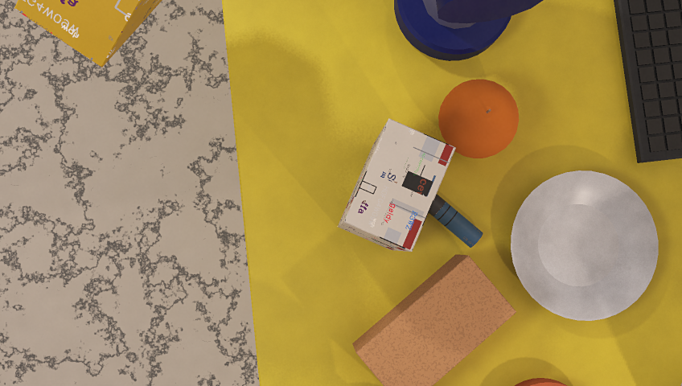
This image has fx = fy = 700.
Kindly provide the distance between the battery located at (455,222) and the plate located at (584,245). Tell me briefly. Roughly 0.146 meters.
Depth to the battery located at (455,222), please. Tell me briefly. 0.735 meters, roughly.
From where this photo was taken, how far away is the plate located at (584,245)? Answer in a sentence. It's 0.755 meters away.
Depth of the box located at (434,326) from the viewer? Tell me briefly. About 0.683 meters.
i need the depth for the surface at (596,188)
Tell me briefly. Somewhere near 0.750 meters.
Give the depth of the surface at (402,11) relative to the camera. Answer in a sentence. It's roughly 0.736 meters from the lens.
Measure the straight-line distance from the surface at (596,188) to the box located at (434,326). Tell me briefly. Estimated: 0.236 meters.
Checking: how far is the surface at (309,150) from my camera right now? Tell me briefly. Maybe 0.755 meters.
